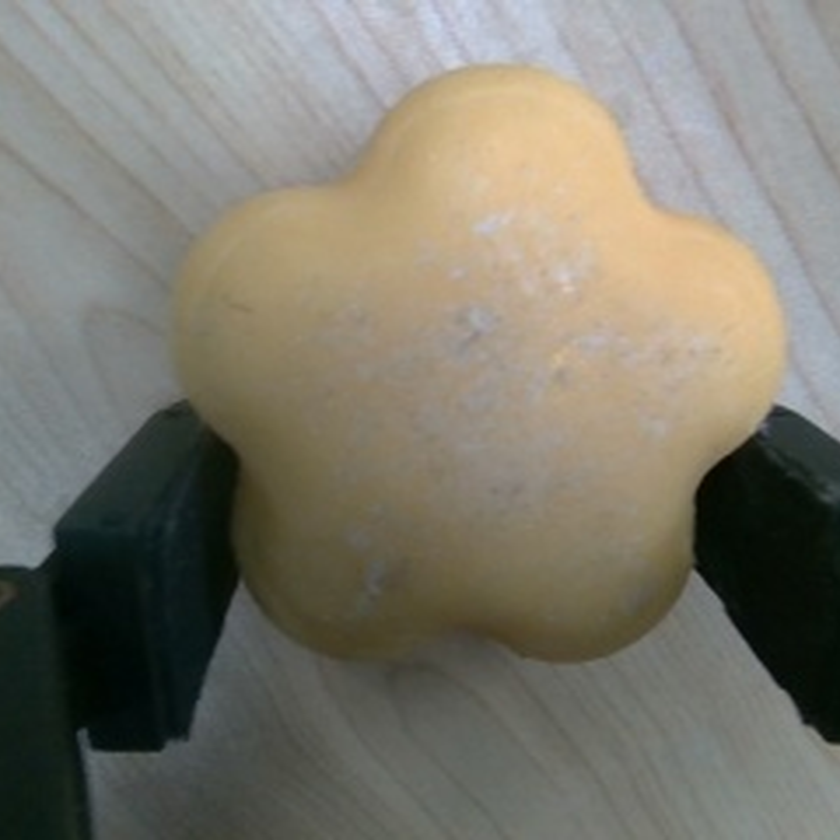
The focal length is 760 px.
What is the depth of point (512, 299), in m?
0.07
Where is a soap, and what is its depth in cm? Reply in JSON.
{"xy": [481, 358], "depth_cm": 6.7}
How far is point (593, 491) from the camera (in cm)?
7.1
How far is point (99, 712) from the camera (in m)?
0.07
